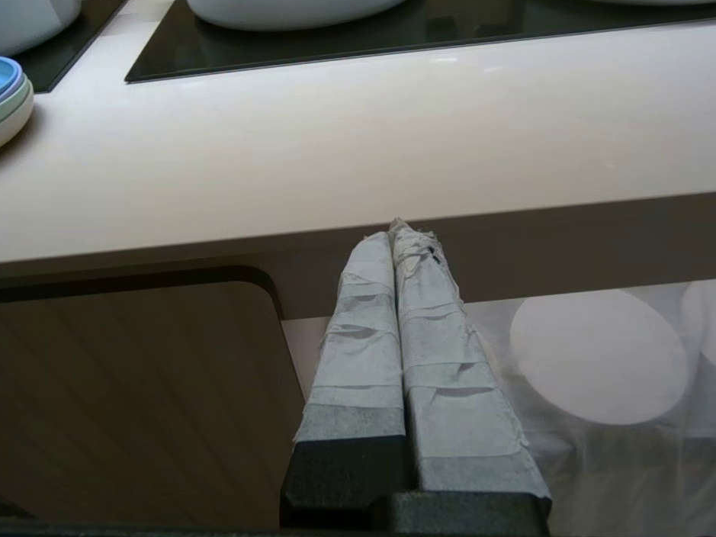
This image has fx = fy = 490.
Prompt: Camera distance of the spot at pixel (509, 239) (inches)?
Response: Approximately 12.6 inches.

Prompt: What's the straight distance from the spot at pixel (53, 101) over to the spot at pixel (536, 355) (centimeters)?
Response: They're about 66.4 centimeters apart.

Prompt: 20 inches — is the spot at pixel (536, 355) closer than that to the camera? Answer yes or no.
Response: no

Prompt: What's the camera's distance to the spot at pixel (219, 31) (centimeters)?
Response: The spot at pixel (219, 31) sits about 57.6 centimeters away.

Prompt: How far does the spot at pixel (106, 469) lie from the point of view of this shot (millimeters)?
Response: Roughly 496 millimeters from the viewpoint.

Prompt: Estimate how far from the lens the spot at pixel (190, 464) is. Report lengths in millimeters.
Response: The depth is 497 millimeters.

